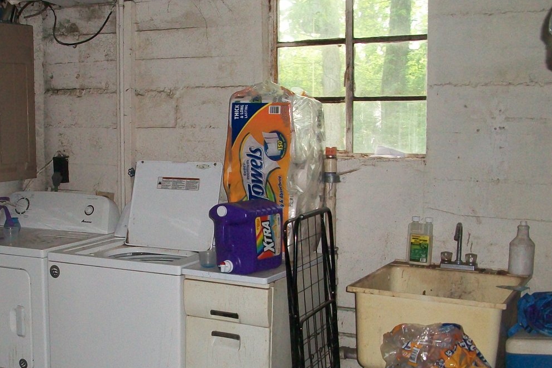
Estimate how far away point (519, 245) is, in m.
3.493
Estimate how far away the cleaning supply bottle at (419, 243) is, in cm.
368.2
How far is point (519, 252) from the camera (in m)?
3.493
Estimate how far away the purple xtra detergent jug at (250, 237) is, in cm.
343.0
